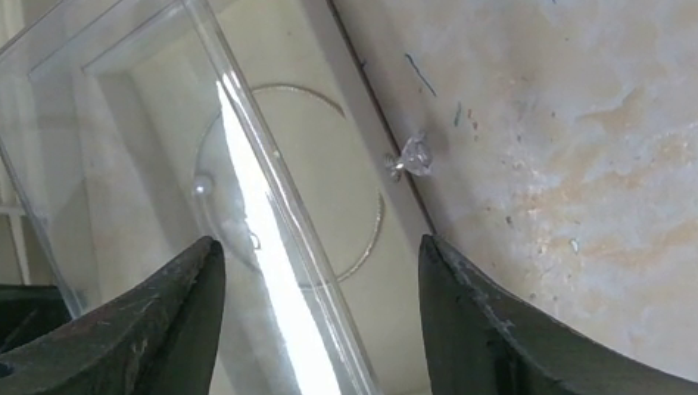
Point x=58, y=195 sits 11.4 inches from the camera.
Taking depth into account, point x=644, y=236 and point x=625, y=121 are 2.0 inches apart.
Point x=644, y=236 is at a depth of 10.8 inches.
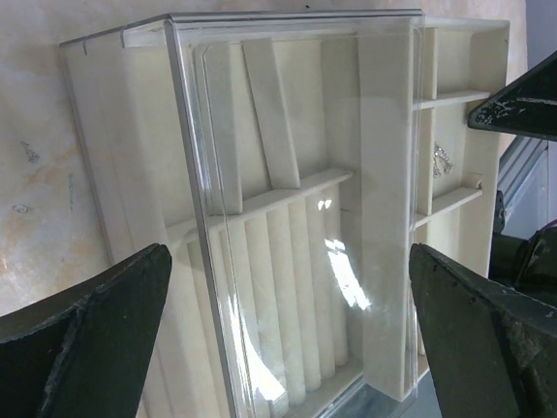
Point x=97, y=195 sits 8.1 inches from the camera.
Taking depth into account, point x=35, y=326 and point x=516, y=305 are 3.8 inches apart.
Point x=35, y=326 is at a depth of 3.0 inches.
